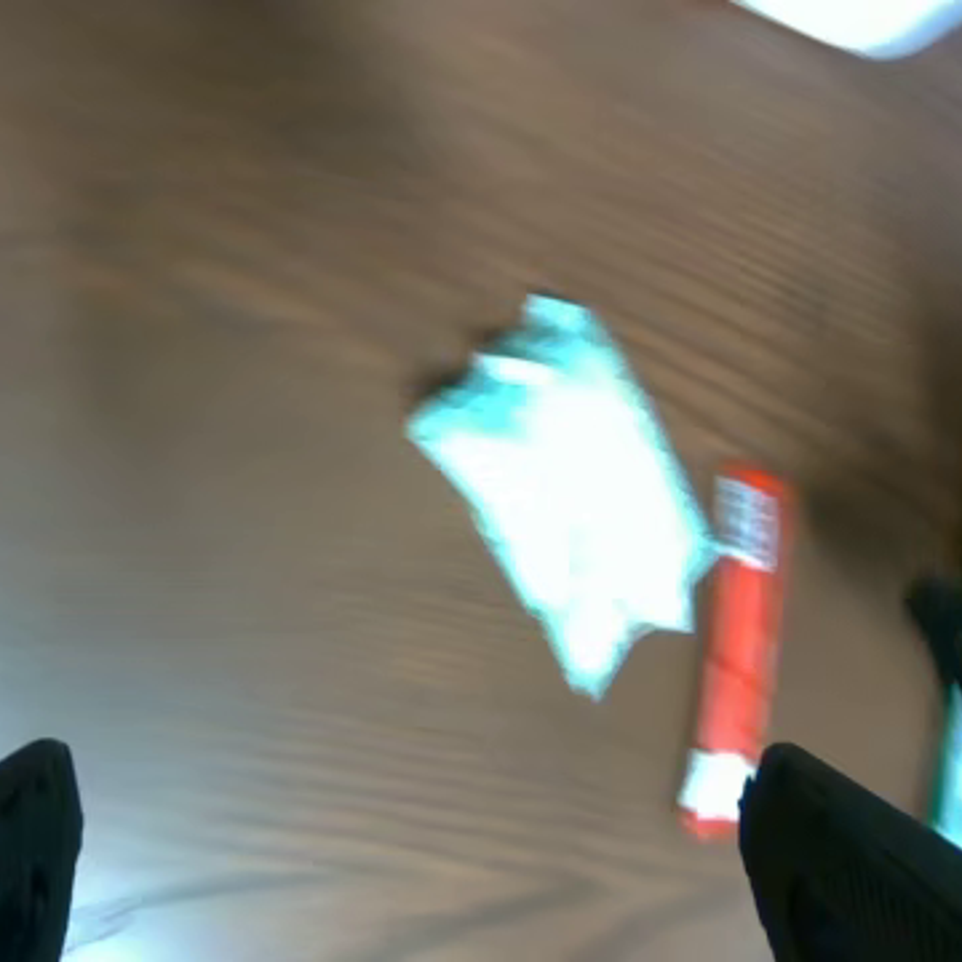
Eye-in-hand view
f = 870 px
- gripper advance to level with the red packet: 237 mm.
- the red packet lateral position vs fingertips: Right: 148 mm.
